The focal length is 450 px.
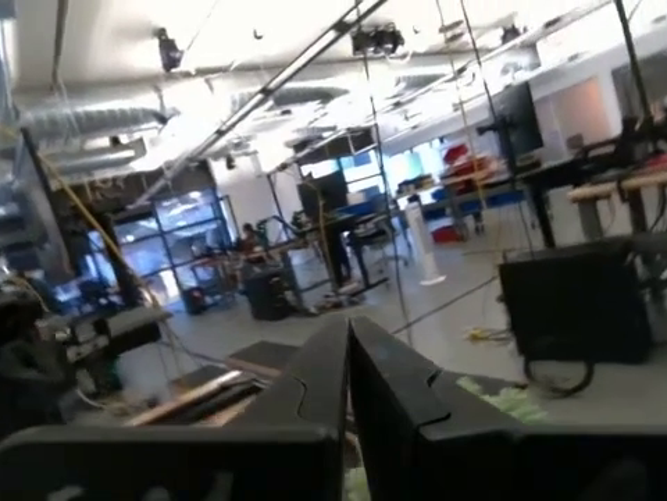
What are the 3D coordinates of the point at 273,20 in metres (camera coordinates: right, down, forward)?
(-0.586, -2.215, 4.318)

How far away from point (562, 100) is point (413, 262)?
2.226m

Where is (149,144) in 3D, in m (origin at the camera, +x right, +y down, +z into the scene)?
(-2.317, -1.335, 5.546)

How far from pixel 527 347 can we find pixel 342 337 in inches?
102.50

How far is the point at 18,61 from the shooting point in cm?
380.8

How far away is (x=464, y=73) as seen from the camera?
5.186 m

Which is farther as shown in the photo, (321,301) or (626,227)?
(321,301)

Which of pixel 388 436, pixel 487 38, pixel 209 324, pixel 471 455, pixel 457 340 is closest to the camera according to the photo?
pixel 471 455

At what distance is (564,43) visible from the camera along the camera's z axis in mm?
4729

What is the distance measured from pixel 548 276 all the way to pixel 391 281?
3104 mm

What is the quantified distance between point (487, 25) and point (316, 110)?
2149 millimetres

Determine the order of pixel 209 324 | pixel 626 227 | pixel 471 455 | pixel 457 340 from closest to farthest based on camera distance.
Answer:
1. pixel 471 455
2. pixel 626 227
3. pixel 457 340
4. pixel 209 324

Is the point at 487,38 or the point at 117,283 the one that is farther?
the point at 487,38

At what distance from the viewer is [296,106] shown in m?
5.689

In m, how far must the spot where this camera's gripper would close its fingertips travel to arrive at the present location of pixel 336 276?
5.011

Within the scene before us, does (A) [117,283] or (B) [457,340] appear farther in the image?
(B) [457,340]

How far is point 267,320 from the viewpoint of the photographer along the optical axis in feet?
16.807

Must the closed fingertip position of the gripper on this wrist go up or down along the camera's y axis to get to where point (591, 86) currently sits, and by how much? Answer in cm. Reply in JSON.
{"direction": "up", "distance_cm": 148.3}

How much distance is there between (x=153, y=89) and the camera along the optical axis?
4820 millimetres

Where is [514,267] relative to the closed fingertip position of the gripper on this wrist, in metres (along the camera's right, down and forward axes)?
(0.934, 0.071, 2.280)

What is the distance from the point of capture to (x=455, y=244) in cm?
589.7

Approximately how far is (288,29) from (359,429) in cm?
502.9

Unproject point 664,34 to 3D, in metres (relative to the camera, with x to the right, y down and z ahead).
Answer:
(2.088, -1.364, 2.951)

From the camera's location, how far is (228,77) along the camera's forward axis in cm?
518.3

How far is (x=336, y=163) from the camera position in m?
5.708

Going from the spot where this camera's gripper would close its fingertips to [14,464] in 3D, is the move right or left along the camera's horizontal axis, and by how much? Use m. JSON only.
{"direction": "left", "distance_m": 0.029}

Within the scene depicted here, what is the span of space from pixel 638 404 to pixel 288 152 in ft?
15.511
